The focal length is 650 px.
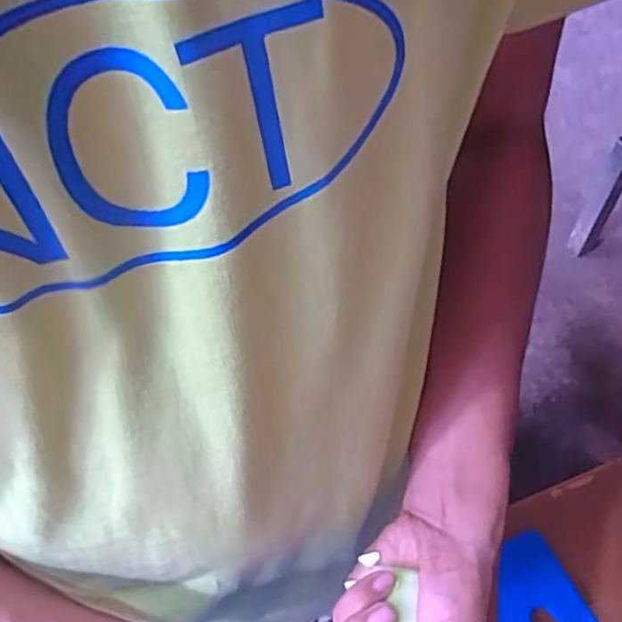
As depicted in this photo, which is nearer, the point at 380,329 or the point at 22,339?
the point at 22,339

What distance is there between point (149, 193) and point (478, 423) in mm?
226

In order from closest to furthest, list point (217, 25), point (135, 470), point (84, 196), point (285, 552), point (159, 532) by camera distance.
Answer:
point (217, 25) → point (84, 196) → point (135, 470) → point (159, 532) → point (285, 552)

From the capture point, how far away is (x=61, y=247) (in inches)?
7.98

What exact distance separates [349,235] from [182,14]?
0.088 meters

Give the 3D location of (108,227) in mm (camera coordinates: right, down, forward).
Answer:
(-60, -23, 204)

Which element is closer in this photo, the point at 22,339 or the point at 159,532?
the point at 22,339

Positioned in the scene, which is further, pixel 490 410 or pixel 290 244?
pixel 490 410

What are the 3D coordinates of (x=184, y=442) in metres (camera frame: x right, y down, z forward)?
(-0.051, 0.055, 0.264)

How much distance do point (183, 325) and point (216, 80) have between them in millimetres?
83

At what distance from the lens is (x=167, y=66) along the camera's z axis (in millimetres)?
178

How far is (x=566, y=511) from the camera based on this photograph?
1.824 ft

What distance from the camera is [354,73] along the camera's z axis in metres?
0.197

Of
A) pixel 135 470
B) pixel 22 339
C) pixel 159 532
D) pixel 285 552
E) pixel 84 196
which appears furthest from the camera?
pixel 285 552

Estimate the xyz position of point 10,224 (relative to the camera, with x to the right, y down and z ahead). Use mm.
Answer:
(-82, -22, 190)

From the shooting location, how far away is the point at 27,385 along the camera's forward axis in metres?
0.232

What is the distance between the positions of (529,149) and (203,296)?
0.224m

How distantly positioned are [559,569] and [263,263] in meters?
0.444

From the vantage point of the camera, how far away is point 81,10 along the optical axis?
0.560ft

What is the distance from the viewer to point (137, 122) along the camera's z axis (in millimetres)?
191

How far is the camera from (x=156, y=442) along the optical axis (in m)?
0.262

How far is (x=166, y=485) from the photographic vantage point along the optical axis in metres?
0.277

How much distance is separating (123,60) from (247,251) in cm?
6.3
